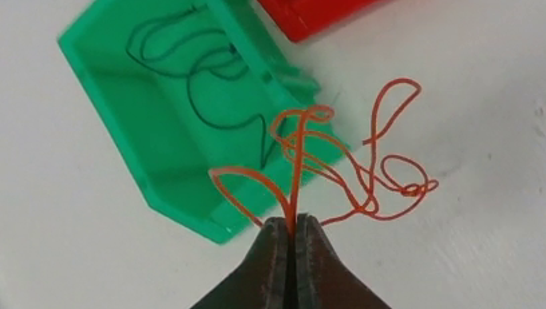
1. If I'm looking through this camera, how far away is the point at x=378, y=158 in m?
Around 0.397 m.
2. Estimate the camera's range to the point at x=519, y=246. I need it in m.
Around 0.358 m.
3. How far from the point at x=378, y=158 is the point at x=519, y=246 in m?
Around 0.108 m.
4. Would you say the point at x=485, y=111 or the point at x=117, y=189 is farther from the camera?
The point at x=117, y=189.
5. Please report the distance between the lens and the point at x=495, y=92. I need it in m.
Around 0.362 m.
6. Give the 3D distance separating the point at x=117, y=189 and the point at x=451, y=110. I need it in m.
Around 0.284 m.
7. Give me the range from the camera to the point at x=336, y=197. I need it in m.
Around 0.410 m.
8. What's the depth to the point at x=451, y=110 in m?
Around 0.374 m.
